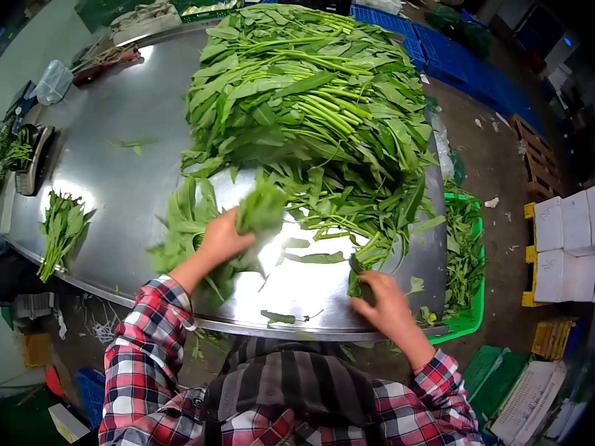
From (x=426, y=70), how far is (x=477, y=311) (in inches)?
76.82

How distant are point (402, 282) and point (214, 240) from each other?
418 mm

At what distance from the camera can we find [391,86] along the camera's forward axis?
1.149ft

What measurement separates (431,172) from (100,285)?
0.976 m

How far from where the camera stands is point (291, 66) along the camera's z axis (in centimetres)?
33.9

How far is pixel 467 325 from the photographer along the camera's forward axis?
686 mm

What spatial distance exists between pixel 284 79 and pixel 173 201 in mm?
327

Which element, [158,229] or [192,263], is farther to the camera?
[158,229]

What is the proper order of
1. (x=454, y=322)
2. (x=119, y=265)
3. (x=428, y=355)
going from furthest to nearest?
(x=454, y=322)
(x=119, y=265)
(x=428, y=355)

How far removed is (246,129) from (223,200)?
0.198 metres

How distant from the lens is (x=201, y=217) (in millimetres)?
489

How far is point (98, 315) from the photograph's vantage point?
105.9 cm

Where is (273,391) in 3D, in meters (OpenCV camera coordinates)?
(-0.022, 0.167, 0.180)

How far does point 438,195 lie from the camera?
53.0cm

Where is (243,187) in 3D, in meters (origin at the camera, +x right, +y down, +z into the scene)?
(-0.127, -0.083, 0.523)

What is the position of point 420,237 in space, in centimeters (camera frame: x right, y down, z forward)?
(30.7, 3.6, 51.1)

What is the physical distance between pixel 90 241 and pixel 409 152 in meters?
0.832

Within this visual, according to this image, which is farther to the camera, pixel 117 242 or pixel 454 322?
pixel 454 322

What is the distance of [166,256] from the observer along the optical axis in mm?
429

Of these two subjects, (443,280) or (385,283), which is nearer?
(385,283)

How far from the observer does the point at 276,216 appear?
0.414 m

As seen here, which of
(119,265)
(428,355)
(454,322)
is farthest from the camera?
(454,322)

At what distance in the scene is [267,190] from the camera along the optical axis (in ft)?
1.286
